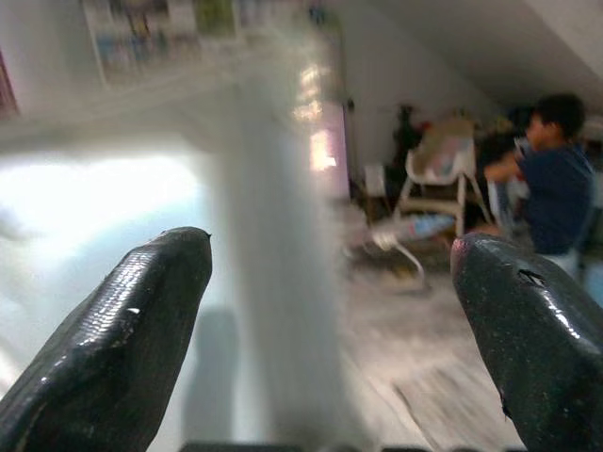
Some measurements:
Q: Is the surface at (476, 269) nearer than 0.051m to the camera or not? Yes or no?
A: No
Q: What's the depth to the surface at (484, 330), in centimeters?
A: ~8.4cm
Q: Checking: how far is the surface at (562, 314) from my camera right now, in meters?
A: ~0.064m
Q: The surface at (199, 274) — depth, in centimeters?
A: ~8.2cm
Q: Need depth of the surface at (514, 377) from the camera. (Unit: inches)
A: ~2.9in
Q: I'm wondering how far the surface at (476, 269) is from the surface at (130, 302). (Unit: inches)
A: ~2.9in
